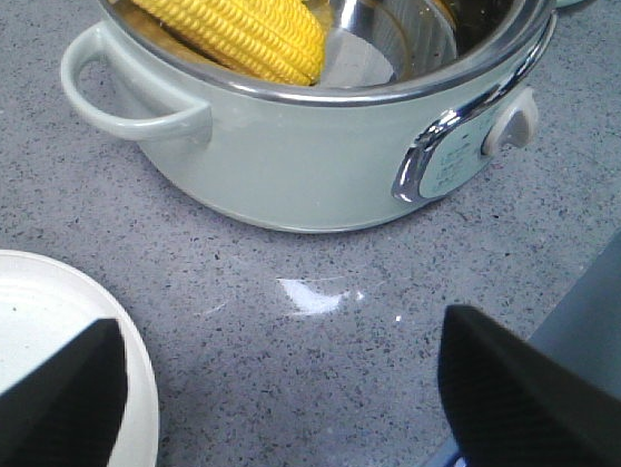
The camera is separated from the surface at (543,69) by 17 inches.
The camera sees the surface at (445,393) at a depth of 5 inches.
The surface at (543,69) and the surface at (445,393) sit about 15 inches from each other.
The distance between the lens and the surface at (531,244) is 14 inches.
